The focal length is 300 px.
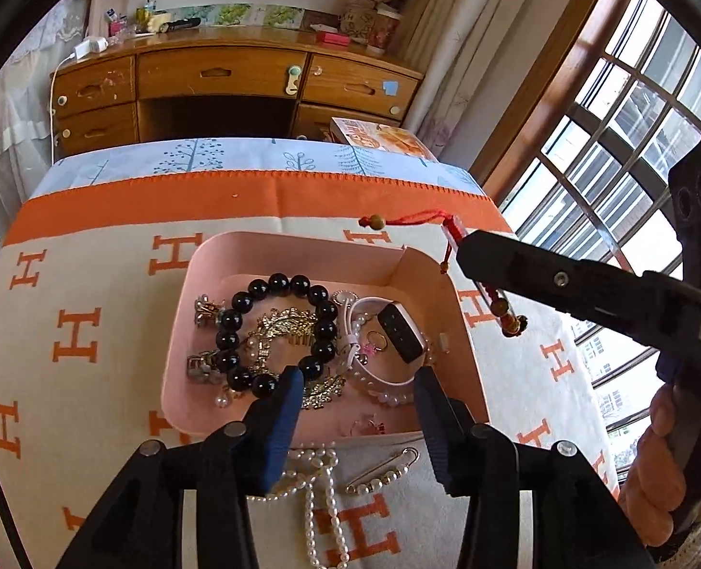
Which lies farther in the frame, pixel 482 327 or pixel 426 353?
pixel 482 327

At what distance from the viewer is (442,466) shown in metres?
0.07

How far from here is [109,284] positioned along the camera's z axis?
0.17m

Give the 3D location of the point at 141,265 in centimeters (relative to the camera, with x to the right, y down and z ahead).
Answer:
(-16.7, -1.8, 19.4)

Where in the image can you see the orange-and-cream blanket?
(92, 287)

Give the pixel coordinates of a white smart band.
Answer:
[395, 340]

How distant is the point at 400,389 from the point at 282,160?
284 mm

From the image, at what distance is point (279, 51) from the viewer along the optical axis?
58.8cm

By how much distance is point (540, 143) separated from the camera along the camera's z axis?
62.0cm

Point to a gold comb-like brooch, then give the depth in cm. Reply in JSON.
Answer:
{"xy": [284, 332], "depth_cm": 19.2}

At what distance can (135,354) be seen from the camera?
15.5 centimetres

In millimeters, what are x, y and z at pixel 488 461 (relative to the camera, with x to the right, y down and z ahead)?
(34, 44, 58)

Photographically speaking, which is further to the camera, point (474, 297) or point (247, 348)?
point (474, 297)

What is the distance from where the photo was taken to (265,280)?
0.707 feet

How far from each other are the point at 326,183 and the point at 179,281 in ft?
0.62

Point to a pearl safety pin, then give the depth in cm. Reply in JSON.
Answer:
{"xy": [385, 472], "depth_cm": 15.7}

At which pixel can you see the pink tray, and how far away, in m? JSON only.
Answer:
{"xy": [453, 306], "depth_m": 0.196}

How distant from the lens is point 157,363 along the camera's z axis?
0.16 metres

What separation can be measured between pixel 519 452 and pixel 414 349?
134 millimetres

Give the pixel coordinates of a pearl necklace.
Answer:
(318, 503)

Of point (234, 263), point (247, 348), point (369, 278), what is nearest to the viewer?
point (247, 348)

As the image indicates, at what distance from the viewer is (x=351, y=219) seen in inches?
11.31

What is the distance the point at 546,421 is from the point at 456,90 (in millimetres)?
897
